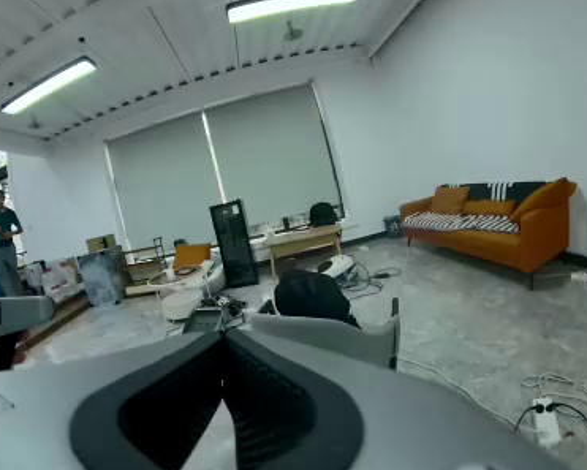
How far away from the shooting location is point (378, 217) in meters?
3.54

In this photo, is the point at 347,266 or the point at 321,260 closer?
the point at 347,266

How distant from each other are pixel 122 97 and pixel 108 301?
2.93 m

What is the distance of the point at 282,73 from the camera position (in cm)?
305.1

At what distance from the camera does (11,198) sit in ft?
8.08

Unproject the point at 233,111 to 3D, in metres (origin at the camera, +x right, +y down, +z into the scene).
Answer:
(-0.809, -1.816, 3.169)

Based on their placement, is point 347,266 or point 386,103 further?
point 386,103

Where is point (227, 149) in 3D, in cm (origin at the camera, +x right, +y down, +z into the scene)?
(-92.6, -124.8, 325.0)

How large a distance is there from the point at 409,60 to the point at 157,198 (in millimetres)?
3944

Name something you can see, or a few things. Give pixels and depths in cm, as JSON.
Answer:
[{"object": "chair", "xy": [358, 341], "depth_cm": 58.2}]

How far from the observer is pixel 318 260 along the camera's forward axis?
10.752ft

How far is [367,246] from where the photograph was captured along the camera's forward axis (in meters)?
3.40

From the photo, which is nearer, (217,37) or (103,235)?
(217,37)

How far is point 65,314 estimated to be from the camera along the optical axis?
2153 millimetres

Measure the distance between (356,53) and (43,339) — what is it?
564.6cm

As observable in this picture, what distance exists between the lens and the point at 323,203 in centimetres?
355.2

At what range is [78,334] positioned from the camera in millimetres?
1830

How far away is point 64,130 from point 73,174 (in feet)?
2.50
